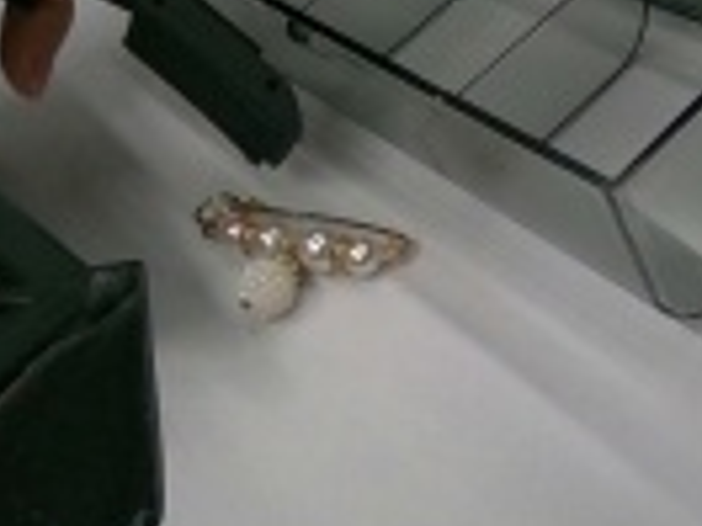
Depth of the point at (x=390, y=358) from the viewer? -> 223 mm
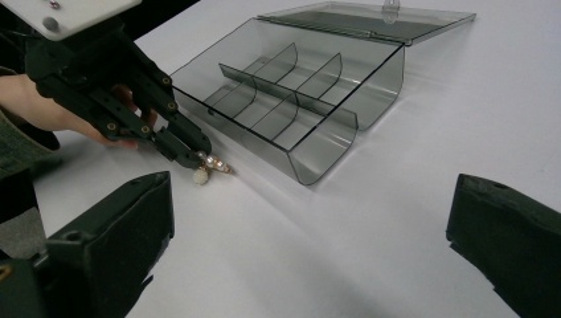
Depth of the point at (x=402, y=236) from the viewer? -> 161 mm
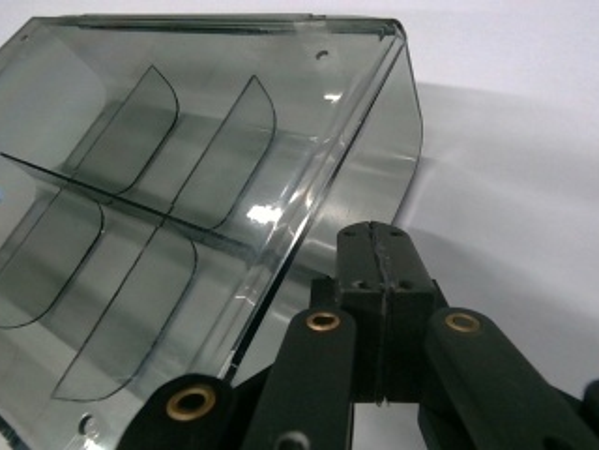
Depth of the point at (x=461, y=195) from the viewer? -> 122 mm
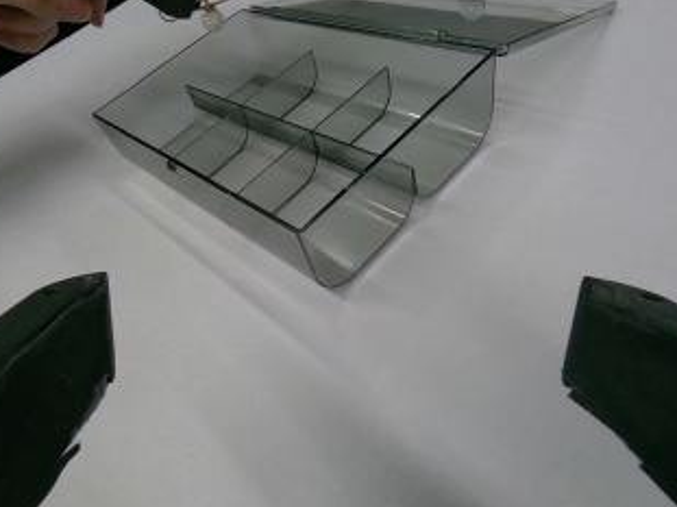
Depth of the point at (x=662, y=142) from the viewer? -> 214 mm
